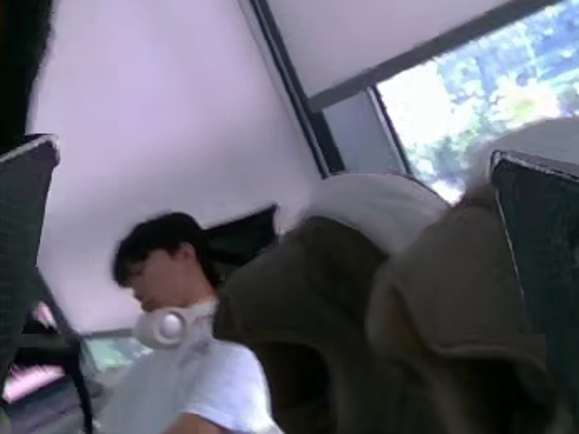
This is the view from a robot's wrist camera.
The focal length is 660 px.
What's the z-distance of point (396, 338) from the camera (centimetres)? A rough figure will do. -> 21 centimetres
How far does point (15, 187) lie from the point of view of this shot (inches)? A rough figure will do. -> 3 inches
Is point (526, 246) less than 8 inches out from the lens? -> yes
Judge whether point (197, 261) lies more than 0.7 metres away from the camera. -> yes
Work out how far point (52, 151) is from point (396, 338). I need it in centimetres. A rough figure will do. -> 13 centimetres
